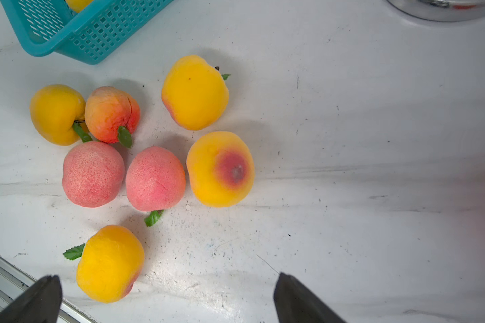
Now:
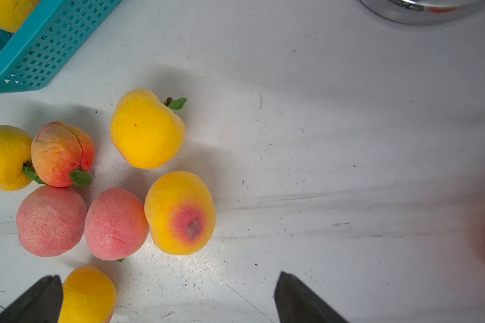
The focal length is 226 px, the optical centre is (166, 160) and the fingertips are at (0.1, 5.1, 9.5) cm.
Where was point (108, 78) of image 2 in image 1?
[157, 58]
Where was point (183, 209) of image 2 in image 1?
[229, 153]
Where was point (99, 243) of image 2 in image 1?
[142, 186]
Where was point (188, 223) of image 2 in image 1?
[233, 165]
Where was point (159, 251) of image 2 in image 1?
[191, 215]
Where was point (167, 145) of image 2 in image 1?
[215, 102]
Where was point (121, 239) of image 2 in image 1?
[163, 184]
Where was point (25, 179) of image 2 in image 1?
[73, 135]
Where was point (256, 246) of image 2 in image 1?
[290, 216]
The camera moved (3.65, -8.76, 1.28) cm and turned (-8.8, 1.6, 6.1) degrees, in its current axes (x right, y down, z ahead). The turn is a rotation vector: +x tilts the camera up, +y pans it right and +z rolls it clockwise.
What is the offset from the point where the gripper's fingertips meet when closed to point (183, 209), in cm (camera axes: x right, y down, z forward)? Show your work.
Same point in image 1: (229, 153)
Lens distortion: small
With the camera's turn undone = (229, 153) rotated by (8.8, -1.6, -6.1) degrees = (220, 112)
Parallax in y = 112 - 209 = -97 px
Pixels from centre = 112 - 160 = -48 px
Depth = (focal length × move down - pixels from centre × move ahead) / parallax = (226 × (-8.76) - (-48) × 1.28) / (-97) = (-1979.76 - (-61.44)) / (-97) = -1918.32 / (-97) = 19.8 cm
Right of the camera ≈ 1.5 cm
Down from the camera ≈ 4.0 cm
From the fingertips = (right, down, depth) - fingertips = (1.5, 4.0, 19.8) - (0.1, 5.1, 9.5) = (1.4, -1.1, 10.3) cm
Between the fingers? no
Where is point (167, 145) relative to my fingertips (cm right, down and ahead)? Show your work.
Same point in image 1: (215, 102)
Lens distortion: small
With the camera's turn undone = (215, 102) rotated by (8.8, -1.6, -6.1) degrees = (202, 59)
Parallax in y = 59 - 145 = -86 px
Pixels from centre = 59 - 160 = -101 px
Depth = (focal length × move down - pixels from centre × move ahead) / parallax = (226 × (-8.76) - (-101) × 1.28) / (-86) = (-1979.76 - (-129.28)) / (-86) = -1850.48 / (-86) = 21.5 cm
Right of the camera = (x - centre x) × depth / focal length = (167 - 166) × 21.5 / 226 = 0.1 cm
Down from the camera = (y - centre y) × depth / focal length = (145 - 160) × 21.5 / 226 = -1.4 cm
From the fingertips = (right, down, depth) - fingertips = (0.1, -1.4, 21.5) - (0.1, 5.1, 9.5) = (0.0, -6.5, 12.0) cm
Between the fingers? no
